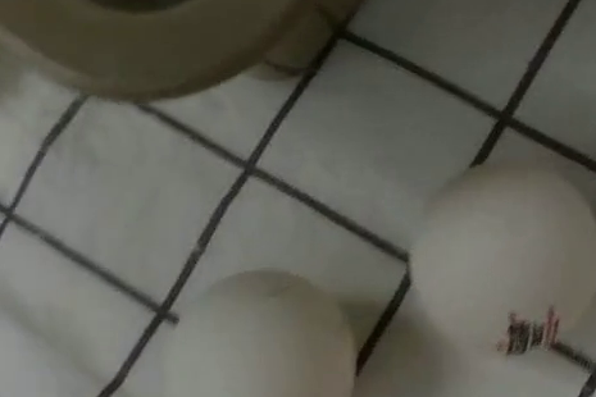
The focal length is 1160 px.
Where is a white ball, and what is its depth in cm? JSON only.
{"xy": [258, 356], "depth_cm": 24.6}
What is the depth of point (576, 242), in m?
0.247
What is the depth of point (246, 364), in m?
0.246
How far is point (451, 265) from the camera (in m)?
0.249
